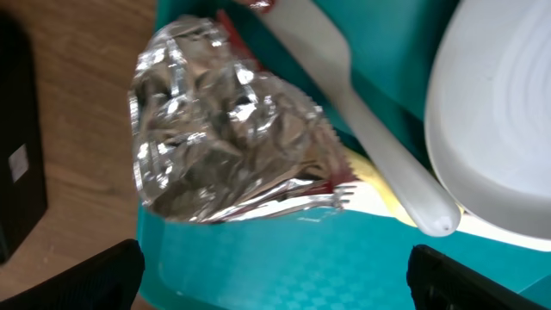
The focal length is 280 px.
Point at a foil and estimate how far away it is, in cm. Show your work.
Position in the image: (203, 87)
Opposite edges: (228, 43), (246, 219)
Size in pixels = sqrt((246 - 228)**2 + (219 - 43)**2) = 177 px
Physical size ~ 7.5 cm
Distance = focal length * physical size / size in pixels = 280 * 7.5 / 177 = 11.9 cm
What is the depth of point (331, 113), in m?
0.144
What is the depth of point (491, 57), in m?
0.122
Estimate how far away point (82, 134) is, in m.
0.182
